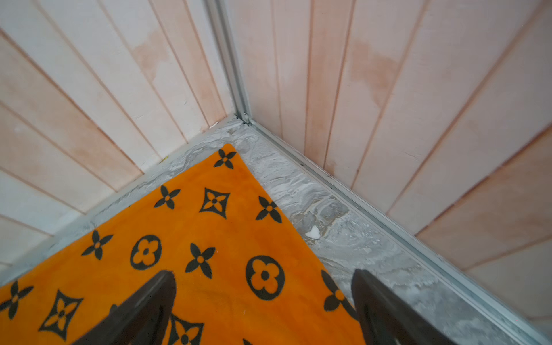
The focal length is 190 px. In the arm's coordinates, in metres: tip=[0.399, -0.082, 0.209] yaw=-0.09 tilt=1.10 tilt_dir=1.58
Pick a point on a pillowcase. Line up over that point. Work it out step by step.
Pillowcase: at (208, 239)
Going straight down, the gripper lands at: (297, 306)
Error right in the image ≈ -0.136 m
Error up in the image ≈ 0.086 m
Image right, in the arm's axes = (cos(yaw), sin(yaw)) = (cos(-0.09), sin(-0.09)) = (0.996, -0.090)
Image up, in the arm's axes = (-sin(yaw), cos(yaw)) = (0.090, 0.996)
Move = error right × image right + error up × image up = -0.136 × (0.996, -0.090) + 0.086 × (0.090, 0.996) = (-0.128, 0.098) m
Goal = tip + move = (0.399, -0.082) + (-0.128, 0.098) = (0.271, 0.016) m
Distance to move = √((-0.128)² + 0.098²) = 0.161 m
Lined up to begin with (within 0.02 m)? 0.161 ≥ 0.02, so no
